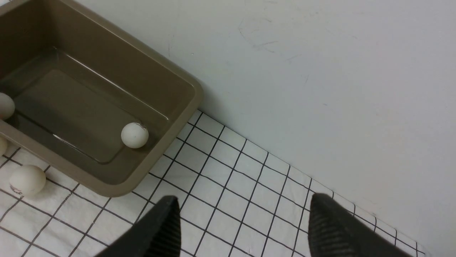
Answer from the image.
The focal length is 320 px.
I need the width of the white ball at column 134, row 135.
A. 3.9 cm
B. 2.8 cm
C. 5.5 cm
A.

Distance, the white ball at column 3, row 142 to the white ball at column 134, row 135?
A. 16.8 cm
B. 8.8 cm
A.

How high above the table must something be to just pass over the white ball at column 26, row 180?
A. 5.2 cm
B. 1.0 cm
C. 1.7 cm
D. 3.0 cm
D.

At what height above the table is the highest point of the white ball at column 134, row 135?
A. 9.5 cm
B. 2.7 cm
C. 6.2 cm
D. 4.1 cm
D.

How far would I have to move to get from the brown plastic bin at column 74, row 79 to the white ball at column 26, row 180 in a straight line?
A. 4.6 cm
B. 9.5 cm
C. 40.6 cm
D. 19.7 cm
D.

